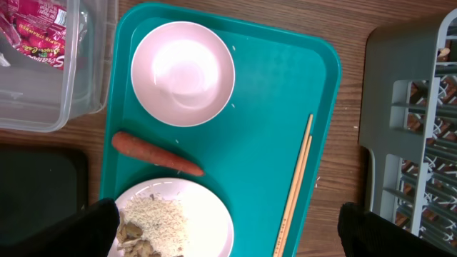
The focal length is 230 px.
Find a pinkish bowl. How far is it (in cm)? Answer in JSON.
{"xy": [183, 67], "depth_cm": 30.9}
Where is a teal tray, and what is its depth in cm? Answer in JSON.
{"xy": [243, 146], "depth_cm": 34.1}
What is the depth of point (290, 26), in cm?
31.9
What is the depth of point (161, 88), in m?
0.31
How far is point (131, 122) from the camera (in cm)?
31.9
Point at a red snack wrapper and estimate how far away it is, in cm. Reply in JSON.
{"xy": [32, 18], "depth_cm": 26.7}
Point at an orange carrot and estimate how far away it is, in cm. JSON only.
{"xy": [133, 147], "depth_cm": 29.9}
